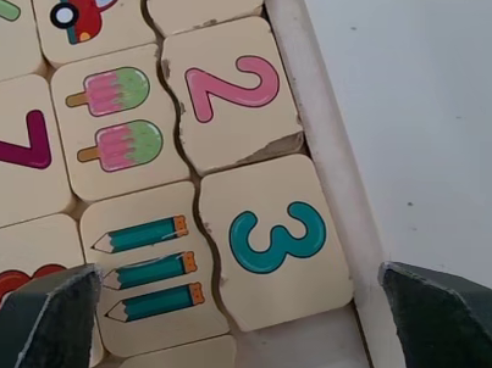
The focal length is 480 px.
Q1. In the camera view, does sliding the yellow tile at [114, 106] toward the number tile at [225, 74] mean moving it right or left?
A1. Right

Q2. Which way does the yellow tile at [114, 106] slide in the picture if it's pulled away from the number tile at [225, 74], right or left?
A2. Left

